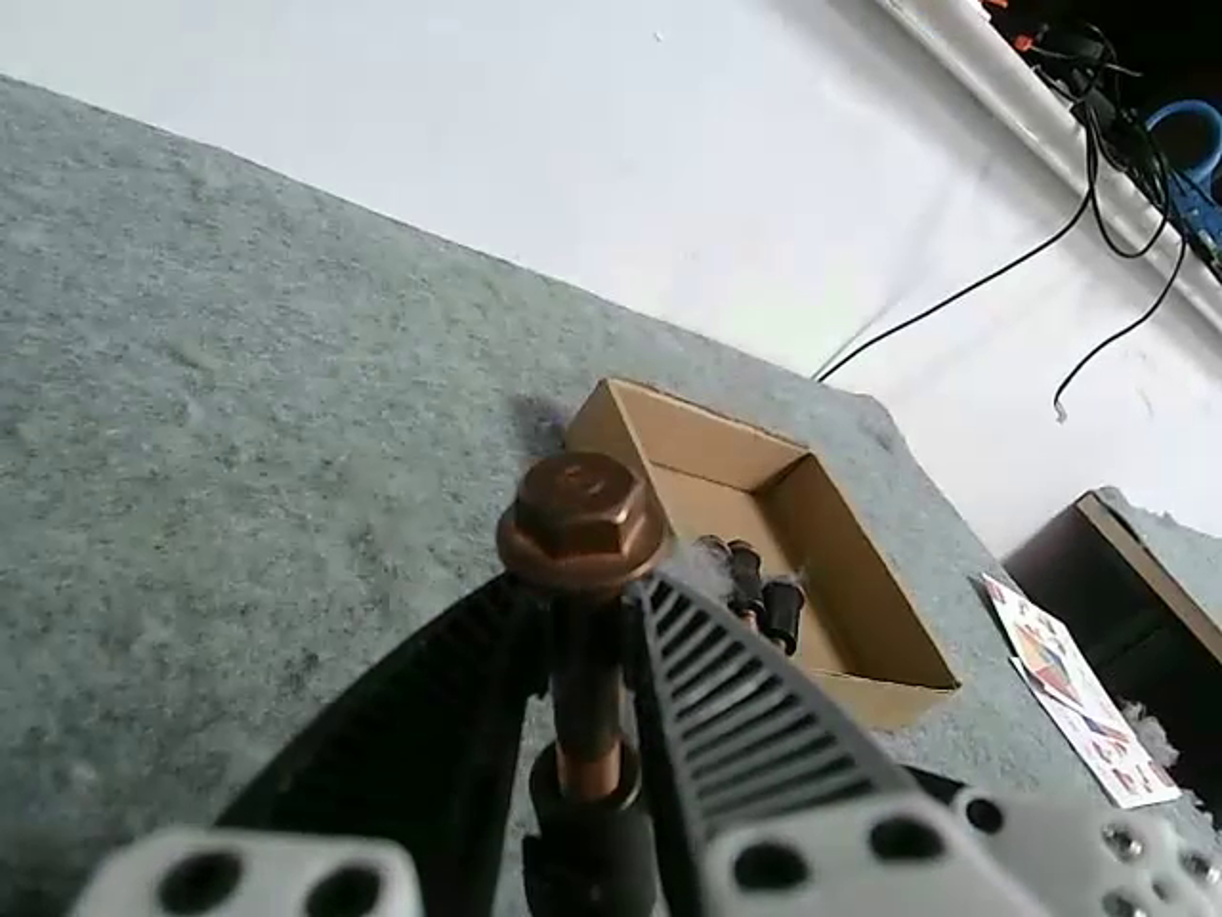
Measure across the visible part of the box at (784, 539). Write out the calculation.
Physical size ~ 20.5 cm
Edges: (618, 380), (946, 695)
Size in pixels = sqrt((946 - 618)**2 + (695 - 380)**2) = 455 px
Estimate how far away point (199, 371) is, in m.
0.301
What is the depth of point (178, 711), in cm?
21.0
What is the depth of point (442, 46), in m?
0.435
